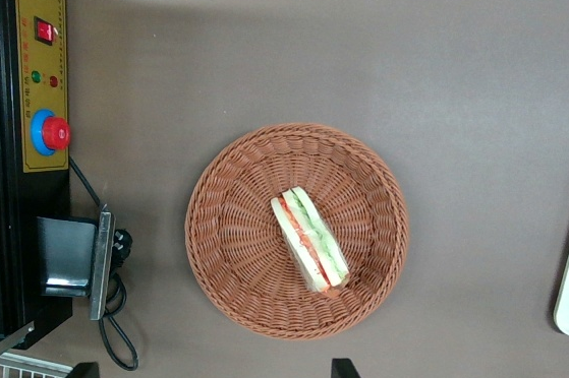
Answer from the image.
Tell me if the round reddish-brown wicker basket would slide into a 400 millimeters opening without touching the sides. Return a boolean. true
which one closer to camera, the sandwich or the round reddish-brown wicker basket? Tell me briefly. The sandwich, it seems.
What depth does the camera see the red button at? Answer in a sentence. The red button sits about 488 millimeters away.
